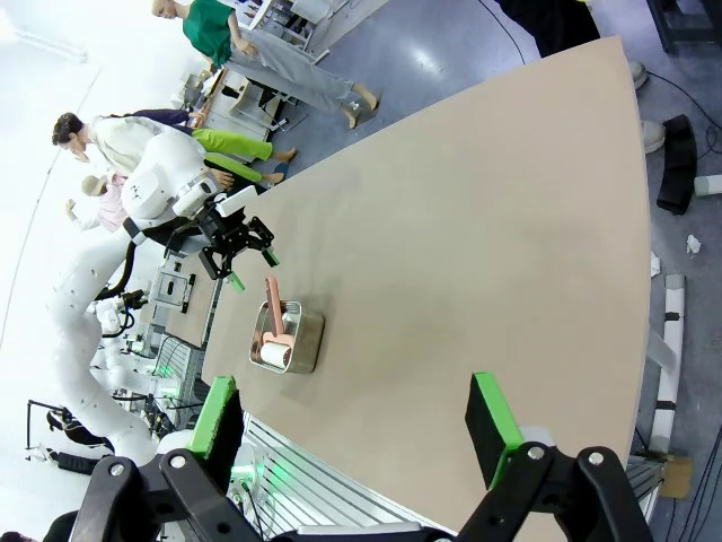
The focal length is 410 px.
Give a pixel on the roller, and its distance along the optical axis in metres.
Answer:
(273, 303), 0.726 metres

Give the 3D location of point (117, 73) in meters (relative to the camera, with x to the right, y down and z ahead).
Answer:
(-2.890, -2.409, 3.782)

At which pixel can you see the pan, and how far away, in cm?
(306, 340), 66.7 cm

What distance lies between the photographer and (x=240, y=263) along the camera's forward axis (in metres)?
1.16

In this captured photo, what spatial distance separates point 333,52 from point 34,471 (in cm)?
567.4

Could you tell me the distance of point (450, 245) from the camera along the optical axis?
520mm

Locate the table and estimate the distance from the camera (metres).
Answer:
(474, 226), 0.495 metres

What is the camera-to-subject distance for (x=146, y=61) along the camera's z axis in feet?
12.66

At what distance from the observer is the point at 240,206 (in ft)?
2.20

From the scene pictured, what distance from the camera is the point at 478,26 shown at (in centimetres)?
191.1

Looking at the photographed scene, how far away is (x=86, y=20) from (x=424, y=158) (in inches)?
201.48

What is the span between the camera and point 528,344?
1.277ft

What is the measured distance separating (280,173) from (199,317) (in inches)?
80.40

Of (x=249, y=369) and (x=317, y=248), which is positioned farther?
(x=249, y=369)

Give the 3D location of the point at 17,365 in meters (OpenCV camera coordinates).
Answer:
(-3.725, 0.936, 3.197)

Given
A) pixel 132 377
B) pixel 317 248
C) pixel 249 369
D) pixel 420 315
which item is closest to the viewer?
pixel 420 315

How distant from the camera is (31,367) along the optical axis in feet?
10.77

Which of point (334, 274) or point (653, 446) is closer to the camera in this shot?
point (334, 274)

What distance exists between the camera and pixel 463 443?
412 millimetres

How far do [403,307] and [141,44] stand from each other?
4975mm
